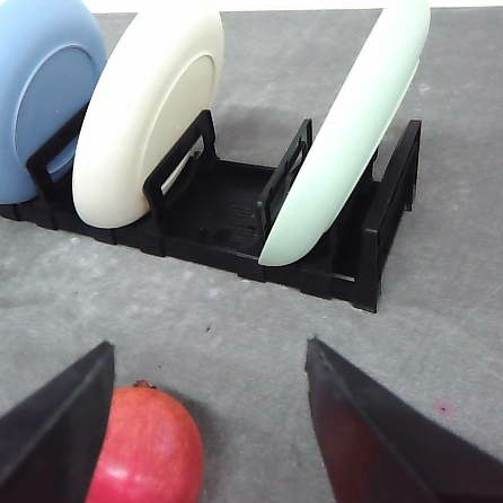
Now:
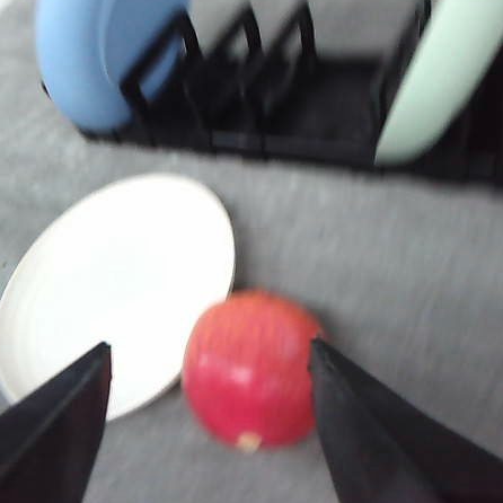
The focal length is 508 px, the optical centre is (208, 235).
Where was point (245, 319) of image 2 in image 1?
[125, 416]
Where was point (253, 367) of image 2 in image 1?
[128, 466]
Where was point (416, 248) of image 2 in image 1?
[289, 349]
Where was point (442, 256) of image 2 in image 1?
hidden
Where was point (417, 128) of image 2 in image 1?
[291, 246]
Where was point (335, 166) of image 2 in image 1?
[224, 265]
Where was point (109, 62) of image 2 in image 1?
[19, 141]
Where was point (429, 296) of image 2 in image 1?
[297, 395]
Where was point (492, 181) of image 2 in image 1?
[353, 293]
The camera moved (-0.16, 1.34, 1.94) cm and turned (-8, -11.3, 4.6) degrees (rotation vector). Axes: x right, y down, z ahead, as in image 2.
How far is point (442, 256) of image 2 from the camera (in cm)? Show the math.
Same point in image 1: hidden, so can't triangulate
Estimated depth ≈ 30.0 cm
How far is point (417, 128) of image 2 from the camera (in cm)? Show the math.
Same point in image 1: (291, 246)
Lens distortion: small
With the camera's turn undone = (291, 246) rotated by (8, 11.3, -4.6) degrees = (398, 162)
Disparity in y = 162 - 128 = 34 px
Pixels from centre = 162 - 235 = -73 px
Depth = (focal length * move down - pixels from centre * move ahead) / disparity = (508 * 1.34 - (-73) * 1.94) / 34 = (680.72 - (-141.62)) / 34 = 822.34 / 34 = 24.2 cm
